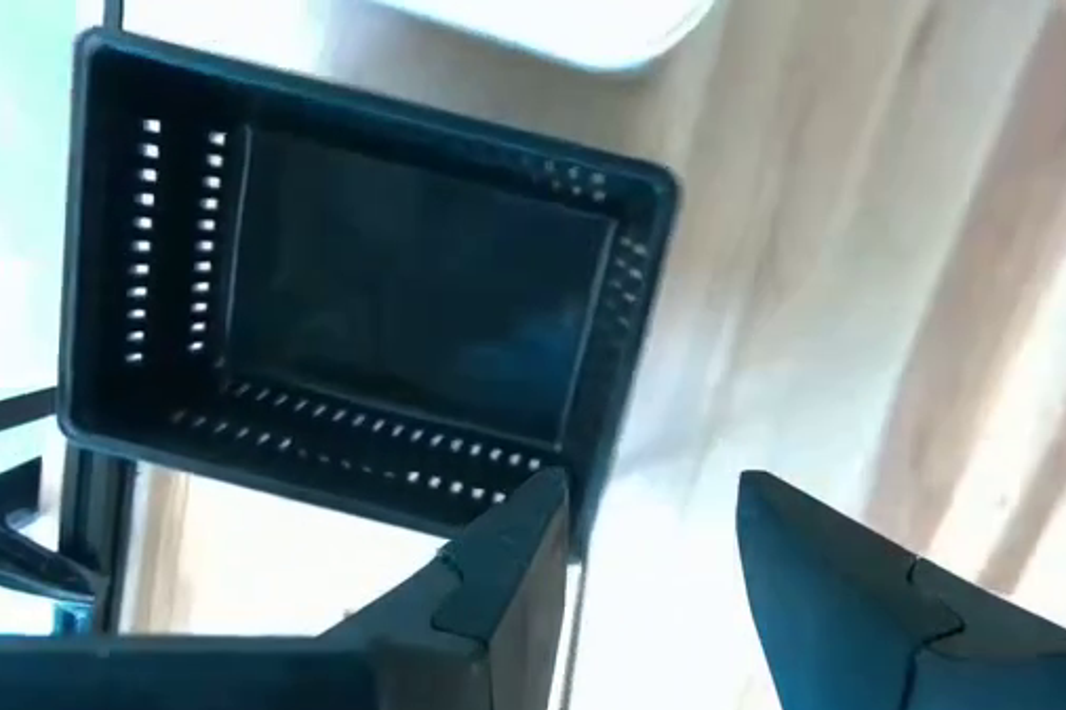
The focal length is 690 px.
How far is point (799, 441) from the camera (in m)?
0.29
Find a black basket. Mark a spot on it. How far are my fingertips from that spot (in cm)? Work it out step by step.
Where the fingertips would meet: at (666, 505), depth ~ 11.0 cm
Black basket: at (361, 262), depth ~ 25.3 cm
Ahead = object depth - fingertip depth = 25.3 - 11.0 = 14.3 cm
Right of the fingertips ~ -10.0 cm
Down from the fingertips ~ -6.5 cm
Straight-line distance = sqrt(ahead**2 + right**2 + down**2) = sqrt(14.3**2 + (-10.0)**2 + (-6.5)**2) = 18.6 cm
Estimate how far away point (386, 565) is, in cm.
32.3
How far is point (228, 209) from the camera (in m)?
0.23
